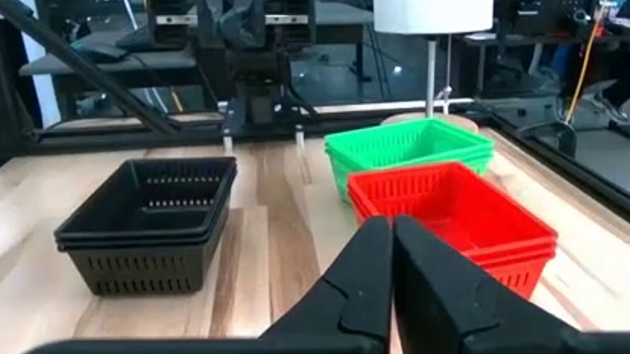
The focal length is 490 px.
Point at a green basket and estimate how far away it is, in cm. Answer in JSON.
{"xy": [419, 142], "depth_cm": 60.3}
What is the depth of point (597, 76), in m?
3.207
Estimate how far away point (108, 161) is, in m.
0.670
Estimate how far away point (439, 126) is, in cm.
58.5
